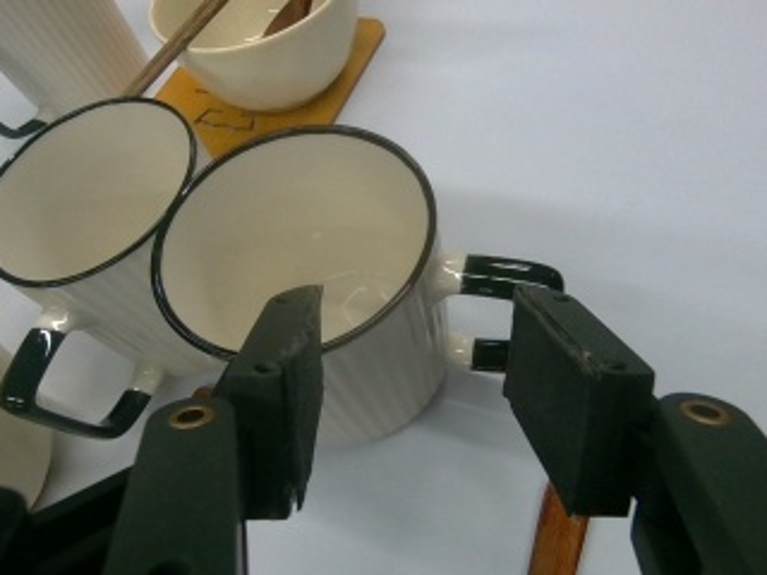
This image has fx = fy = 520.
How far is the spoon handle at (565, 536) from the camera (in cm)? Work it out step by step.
Real size ≈ 1.5 cm
Endpoints: (538, 530), (582, 540)
Size in the image = sqrt((582 - 538)^2 + (540 - 530)^2) = 45 px
Depth = focal length * real size / size in the image = 520 * 1.5 / 45 = 17.3 cm
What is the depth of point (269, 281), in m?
0.226
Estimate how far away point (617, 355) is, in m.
0.076
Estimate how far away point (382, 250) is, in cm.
22.2
